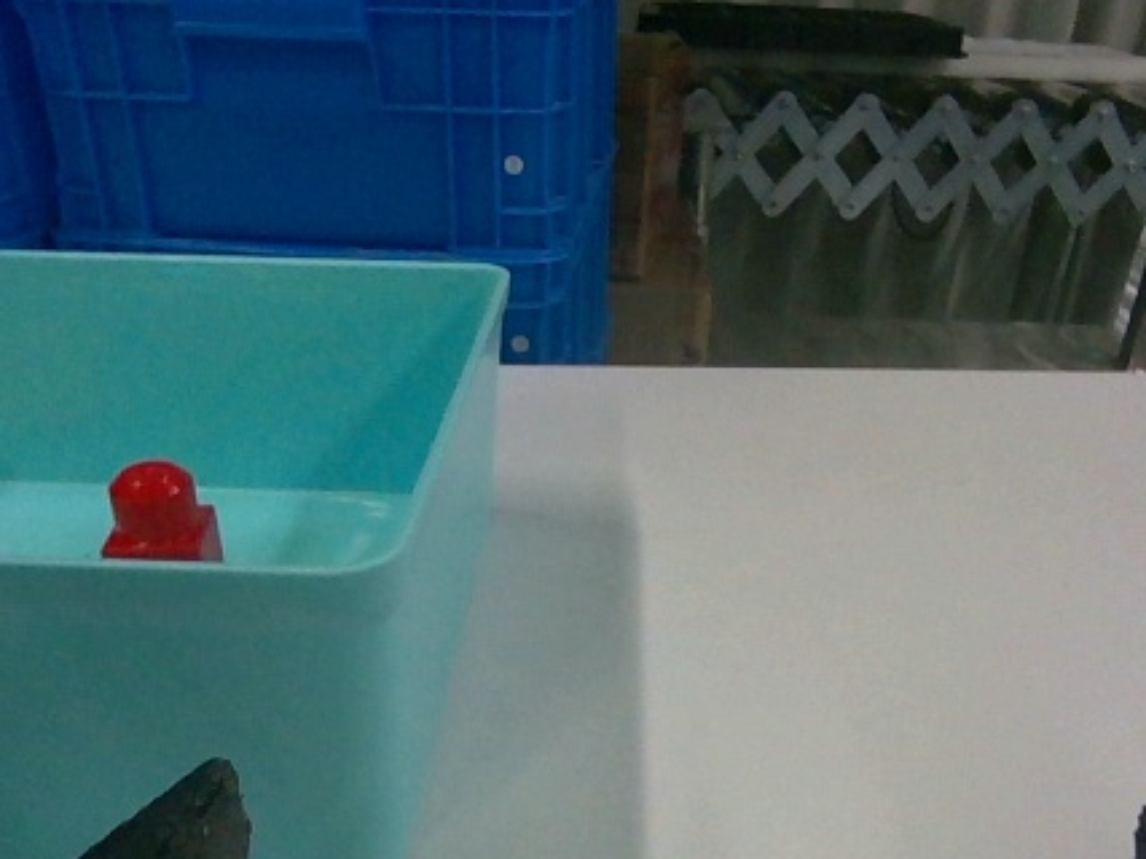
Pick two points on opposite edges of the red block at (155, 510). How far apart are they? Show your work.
Physical span ≈ 3.2 cm
Edges: (110, 509), (214, 512)
Apparent span = √((214 - 110)² + (512 - 509)²) = 104 px
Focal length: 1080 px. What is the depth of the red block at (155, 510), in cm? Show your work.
Distance = focal length × physical span / apparent span = 1080 × 3.2 / 104 = 33.2 cm
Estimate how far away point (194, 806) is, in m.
0.09
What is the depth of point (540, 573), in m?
0.41
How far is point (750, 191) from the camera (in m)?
1.47
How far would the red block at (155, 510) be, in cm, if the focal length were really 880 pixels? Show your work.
Distance = focal length × physical span / apparent span = 880 × 3.2 / 104 = 27.1 cm
